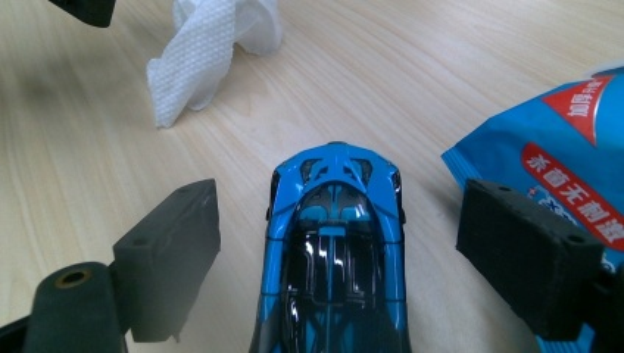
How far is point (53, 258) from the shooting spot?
186 millimetres

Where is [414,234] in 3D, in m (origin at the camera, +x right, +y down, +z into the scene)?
(0.054, 0.031, 0.168)

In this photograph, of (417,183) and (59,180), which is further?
(59,180)

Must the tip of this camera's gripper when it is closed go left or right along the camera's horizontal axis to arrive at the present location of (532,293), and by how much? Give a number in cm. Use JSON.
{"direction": "right", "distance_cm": 3.9}

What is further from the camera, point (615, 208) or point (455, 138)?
point (455, 138)

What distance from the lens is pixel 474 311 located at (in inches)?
5.75

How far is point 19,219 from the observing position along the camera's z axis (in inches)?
8.00

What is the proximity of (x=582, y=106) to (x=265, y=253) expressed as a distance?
14.1 centimetres

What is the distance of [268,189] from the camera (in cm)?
19.3

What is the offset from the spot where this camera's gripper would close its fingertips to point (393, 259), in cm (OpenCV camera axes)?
(2.7, 3.0, 2.6)

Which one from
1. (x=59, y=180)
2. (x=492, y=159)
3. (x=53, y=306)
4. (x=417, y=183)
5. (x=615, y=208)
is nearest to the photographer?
(x=53, y=306)

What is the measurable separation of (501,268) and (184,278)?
0.253 feet

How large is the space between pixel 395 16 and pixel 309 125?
0.433 feet

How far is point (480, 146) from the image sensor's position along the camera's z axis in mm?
145

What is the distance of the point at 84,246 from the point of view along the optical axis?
7.39 inches

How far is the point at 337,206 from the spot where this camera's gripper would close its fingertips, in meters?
0.04

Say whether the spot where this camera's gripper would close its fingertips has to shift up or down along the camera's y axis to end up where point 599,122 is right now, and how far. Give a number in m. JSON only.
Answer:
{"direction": "up", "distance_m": 0.026}

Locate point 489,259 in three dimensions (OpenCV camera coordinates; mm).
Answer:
(46, 22, 83)

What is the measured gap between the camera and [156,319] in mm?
66

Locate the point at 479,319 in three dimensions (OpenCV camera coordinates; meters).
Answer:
(0.076, 0.065, 0.144)

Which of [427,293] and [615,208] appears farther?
[427,293]

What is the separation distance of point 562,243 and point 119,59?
331 mm

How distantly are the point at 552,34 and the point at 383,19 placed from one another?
0.407 feet

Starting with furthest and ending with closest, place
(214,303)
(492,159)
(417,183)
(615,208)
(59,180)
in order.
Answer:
(59,180)
(417,183)
(214,303)
(492,159)
(615,208)

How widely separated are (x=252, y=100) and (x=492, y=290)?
0.618 feet

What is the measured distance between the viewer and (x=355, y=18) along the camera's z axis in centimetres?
27.1

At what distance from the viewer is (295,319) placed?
0.409ft
